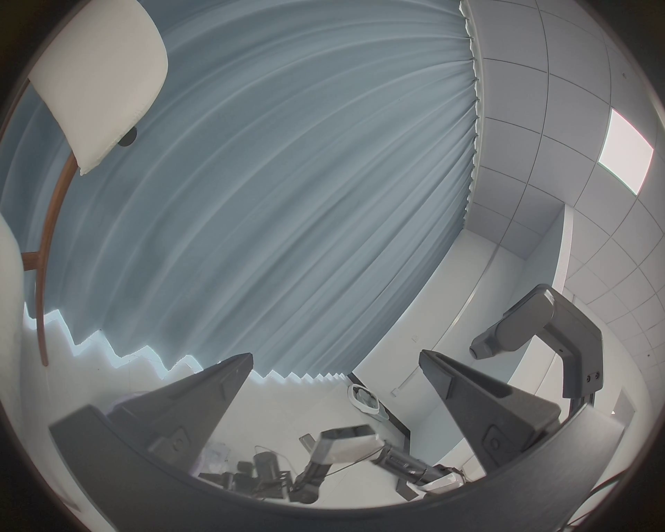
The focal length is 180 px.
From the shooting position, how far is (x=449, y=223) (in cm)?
171.9

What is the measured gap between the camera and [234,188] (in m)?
0.394

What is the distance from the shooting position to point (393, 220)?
3.165 feet

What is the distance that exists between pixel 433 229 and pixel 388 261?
26.34 inches

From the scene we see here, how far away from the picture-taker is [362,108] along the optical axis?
529 mm

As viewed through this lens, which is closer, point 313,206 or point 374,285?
point 313,206

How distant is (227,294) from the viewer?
0.532m

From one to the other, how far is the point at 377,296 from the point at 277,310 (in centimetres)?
81.4

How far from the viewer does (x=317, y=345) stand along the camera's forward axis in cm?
118.2

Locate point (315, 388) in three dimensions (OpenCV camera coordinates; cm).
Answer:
(-14.7, 104.9, 136.2)

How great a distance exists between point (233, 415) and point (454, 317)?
236.9 centimetres

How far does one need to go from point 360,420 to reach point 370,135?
208.3cm

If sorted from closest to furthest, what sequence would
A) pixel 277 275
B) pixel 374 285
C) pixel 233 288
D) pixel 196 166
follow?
pixel 196 166, pixel 233 288, pixel 277 275, pixel 374 285

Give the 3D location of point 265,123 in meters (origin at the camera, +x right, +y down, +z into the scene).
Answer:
(-0.185, -0.397, 0.398)

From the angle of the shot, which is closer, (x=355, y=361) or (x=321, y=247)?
(x=321, y=247)

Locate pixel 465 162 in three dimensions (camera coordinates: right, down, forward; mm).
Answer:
(1278, -994, 1318)

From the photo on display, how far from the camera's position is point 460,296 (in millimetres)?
1983

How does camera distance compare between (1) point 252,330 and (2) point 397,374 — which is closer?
(1) point 252,330

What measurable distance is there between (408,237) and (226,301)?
1.149 meters

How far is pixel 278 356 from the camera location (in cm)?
95.8

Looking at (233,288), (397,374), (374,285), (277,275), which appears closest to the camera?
(233,288)

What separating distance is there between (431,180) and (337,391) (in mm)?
2023

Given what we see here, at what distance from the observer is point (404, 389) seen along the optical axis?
1823 millimetres
